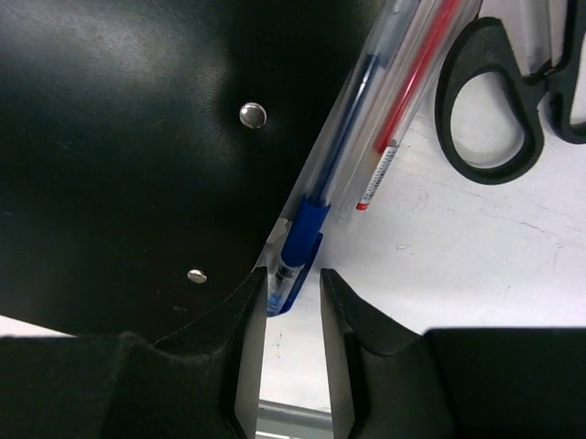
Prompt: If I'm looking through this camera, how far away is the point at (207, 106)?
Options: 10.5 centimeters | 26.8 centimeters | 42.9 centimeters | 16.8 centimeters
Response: 10.5 centimeters

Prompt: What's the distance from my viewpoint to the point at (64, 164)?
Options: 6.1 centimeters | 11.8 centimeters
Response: 11.8 centimeters

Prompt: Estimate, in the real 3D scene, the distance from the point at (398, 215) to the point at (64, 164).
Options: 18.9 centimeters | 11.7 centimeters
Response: 11.7 centimeters

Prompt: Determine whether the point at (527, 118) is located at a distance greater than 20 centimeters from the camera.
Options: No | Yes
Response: No

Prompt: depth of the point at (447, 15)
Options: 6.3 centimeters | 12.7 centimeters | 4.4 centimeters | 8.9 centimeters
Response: 8.9 centimeters

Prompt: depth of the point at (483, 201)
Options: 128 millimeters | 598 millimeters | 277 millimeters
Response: 128 millimeters

